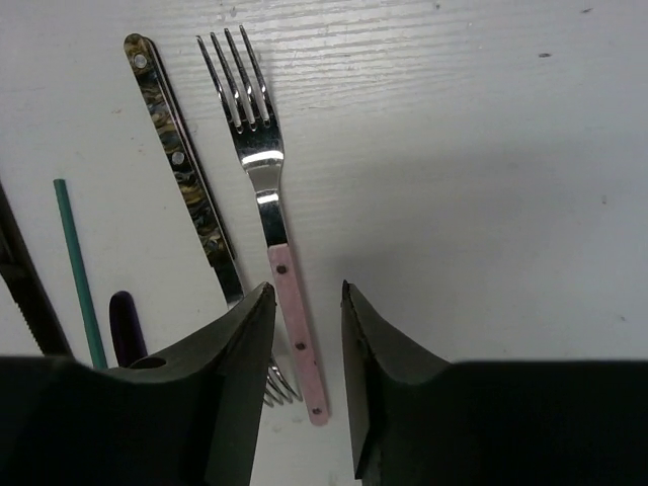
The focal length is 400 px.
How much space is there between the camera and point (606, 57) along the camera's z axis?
17.0 cm

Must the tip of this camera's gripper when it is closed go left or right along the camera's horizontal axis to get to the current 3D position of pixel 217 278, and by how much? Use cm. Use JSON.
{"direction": "left", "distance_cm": 5.4}

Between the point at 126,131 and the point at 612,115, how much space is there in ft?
0.760

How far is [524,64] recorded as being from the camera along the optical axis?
17.4 centimetres

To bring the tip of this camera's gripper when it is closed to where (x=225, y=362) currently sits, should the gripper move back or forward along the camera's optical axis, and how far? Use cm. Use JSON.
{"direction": "back", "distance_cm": 7.1}

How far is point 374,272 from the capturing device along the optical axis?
0.212 meters

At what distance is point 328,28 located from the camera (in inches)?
6.96

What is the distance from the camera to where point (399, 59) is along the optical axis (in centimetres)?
17.8

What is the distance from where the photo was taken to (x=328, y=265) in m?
0.213

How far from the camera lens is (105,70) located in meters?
0.191

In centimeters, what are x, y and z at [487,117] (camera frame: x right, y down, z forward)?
(7.5, -6.1, 18.2)

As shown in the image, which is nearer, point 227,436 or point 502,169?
point 227,436

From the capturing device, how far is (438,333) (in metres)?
0.219

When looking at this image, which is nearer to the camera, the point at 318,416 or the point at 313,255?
the point at 313,255

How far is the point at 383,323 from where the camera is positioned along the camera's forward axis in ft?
0.336

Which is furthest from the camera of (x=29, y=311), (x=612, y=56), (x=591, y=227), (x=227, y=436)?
(x=29, y=311)

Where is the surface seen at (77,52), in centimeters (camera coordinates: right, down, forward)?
(-12.0, -9.6, 19.0)

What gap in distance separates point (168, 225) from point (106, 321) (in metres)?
0.077

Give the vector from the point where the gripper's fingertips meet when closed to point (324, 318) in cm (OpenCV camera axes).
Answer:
(0.6, 2.2, 7.3)

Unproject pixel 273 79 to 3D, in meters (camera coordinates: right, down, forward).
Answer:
(-0.024, -0.080, 0.186)

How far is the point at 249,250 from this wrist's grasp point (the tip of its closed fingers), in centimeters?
7.5

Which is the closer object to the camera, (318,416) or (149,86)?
(149,86)

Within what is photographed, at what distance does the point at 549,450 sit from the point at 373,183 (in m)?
0.174

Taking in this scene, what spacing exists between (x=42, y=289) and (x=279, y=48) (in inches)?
7.70

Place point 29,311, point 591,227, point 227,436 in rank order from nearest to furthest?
point 227,436
point 591,227
point 29,311

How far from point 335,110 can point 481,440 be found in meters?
0.176

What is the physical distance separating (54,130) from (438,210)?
0.662 feet
